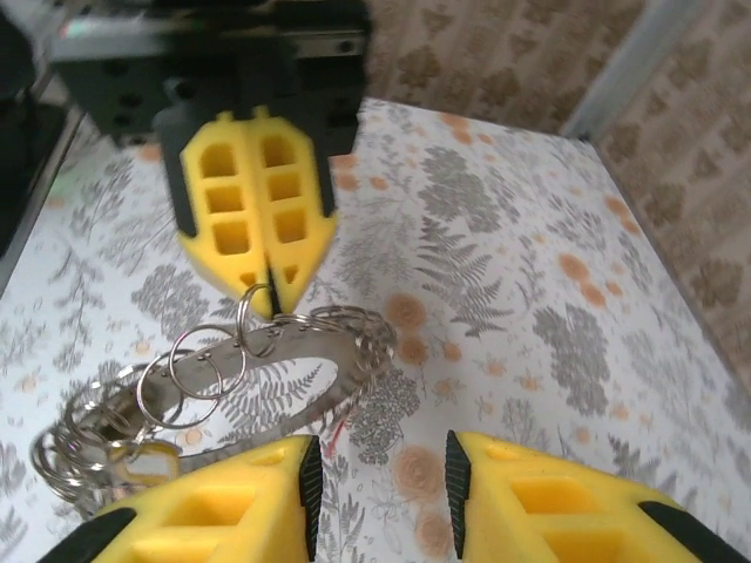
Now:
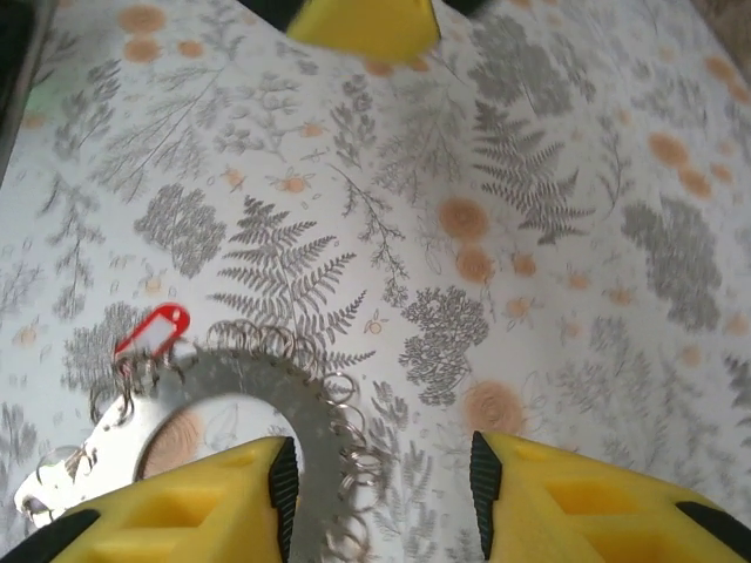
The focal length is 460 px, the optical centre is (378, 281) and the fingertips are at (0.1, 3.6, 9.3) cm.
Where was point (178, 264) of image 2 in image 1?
[166, 331]
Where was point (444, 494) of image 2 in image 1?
[373, 540]
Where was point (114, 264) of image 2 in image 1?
[110, 327]
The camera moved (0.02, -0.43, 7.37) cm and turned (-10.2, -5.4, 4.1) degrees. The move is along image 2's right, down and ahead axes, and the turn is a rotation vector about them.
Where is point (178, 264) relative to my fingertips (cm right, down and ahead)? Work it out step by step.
In image 1: (166, 331)
Lens distortion: small
With the camera's turn undone = (166, 331) rotated by (10.2, 5.4, -4.1) degrees = (219, 261)
Parallax in x = 219 - 178 = 41 px
Pixels from centre = 219 - 378 = -159 px
Depth = (focal length * move right - pixels from centre * move ahead) / parallax = (460 * 0.02 - (-159) * 7.37) / 41 = (9.2 - (-1171.83)) / 41 = 1181.03 / 41 = 28.8 cm
Right of the camera = (x - centre x) * depth / focal length = (178 - 378) * 28.8 / 460 = -12.5 cm
Down from the camera = (y - centre y) * depth / focal length = (264 - 281) * 28.8 / 460 = -1.1 cm
Offset = (right, down, depth) - fingertips = (-12.5, -1.1, 28.8) - (0.1, 3.6, 9.3) = (-12.6, -4.7, 19.5) cm
Is that point where the fingertips would close? no
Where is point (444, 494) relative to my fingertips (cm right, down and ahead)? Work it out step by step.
In image 1: (373, 540)
Lens distortion: small
With the camera's turn undone = (373, 540) rotated by (10.2, 5.4, -4.1) degrees = (430, 440)
Parallax in y = 440 - 494 = -54 px
Pixels from centre = 440 - 281 = 159 px
Depth = (focal length * move down - pixels from centre * move ahead) / parallax = (460 * (-0.43) - 159 * 7.37) / (-54) = (-197.8 - 1171.83) / (-54) = -1369.63 / (-54) = 25.4 cm
Right of the camera = (x - centre x) * depth / focal length = (444 - 378) * 25.4 / 460 = 3.6 cm
Down from the camera = (y - centre y) * depth / focal length = (494 - 281) * 25.4 / 460 = 11.8 cm
Offset = (right, down, depth) - fingertips = (3.6, 11.8, 25.4) - (0.1, 3.6, 9.3) = (3.5, 8.2, 16.1) cm
Is that point where the fingertips would close? no
